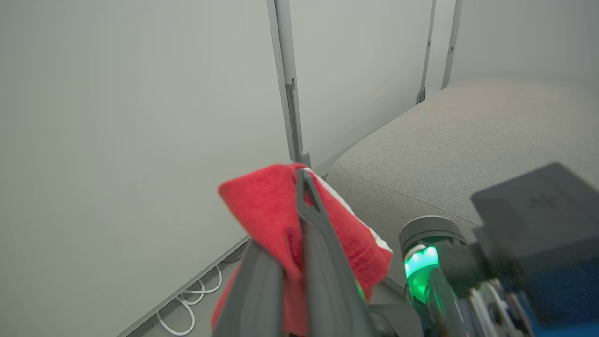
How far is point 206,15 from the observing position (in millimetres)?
468

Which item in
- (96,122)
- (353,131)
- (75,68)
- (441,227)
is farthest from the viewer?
(353,131)

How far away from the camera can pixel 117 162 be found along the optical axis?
0.43 meters

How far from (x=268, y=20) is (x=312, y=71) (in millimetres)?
213

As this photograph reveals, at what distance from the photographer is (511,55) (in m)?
1.08

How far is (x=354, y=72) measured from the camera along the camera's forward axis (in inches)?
35.62

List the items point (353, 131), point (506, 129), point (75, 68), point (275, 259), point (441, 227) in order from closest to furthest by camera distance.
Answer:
1. point (275, 259)
2. point (441, 227)
3. point (75, 68)
4. point (506, 129)
5. point (353, 131)

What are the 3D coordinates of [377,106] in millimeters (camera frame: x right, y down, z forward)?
(386, -269, 1122)

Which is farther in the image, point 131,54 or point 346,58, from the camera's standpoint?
point 346,58

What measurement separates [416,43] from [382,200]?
115.7cm

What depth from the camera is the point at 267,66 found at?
610 millimetres

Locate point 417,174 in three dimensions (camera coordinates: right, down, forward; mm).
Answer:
(235, 26, 450)

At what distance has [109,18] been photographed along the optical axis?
0.36 meters

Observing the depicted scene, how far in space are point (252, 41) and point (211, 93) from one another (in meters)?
0.17

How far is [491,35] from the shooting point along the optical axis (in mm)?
1115

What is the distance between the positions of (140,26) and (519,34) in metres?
1.50

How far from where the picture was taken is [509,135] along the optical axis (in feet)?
1.63

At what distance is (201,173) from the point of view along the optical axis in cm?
55.9

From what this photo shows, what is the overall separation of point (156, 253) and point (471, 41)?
5.536ft

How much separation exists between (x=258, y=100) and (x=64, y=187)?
0.44 meters

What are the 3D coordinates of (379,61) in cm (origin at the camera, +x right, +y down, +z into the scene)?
(36.2, -44.5, 101.5)

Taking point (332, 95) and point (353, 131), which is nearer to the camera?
point (332, 95)

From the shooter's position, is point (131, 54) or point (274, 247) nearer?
point (274, 247)
